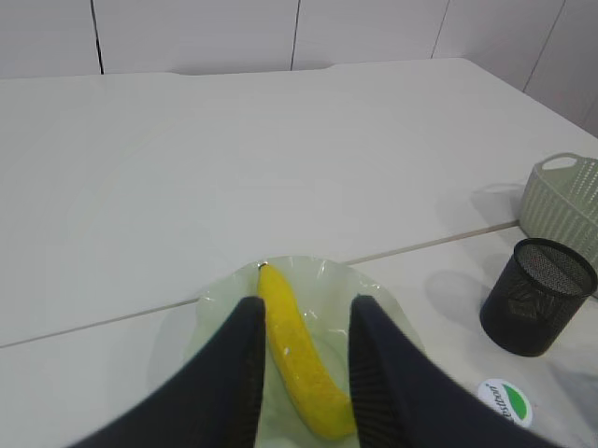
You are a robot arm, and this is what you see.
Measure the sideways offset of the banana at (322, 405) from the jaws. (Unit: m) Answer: 0.015 m right
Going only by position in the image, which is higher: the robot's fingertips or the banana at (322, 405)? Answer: the robot's fingertips
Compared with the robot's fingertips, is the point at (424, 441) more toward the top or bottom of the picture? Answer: bottom
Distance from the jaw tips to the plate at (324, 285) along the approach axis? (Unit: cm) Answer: approx. 33.8 cm
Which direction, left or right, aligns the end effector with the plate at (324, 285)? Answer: right
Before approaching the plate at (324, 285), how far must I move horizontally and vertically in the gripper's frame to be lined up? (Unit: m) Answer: 0.022 m right, then 0.185 m down
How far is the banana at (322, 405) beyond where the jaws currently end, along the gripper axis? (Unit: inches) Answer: approx. 7.8 in
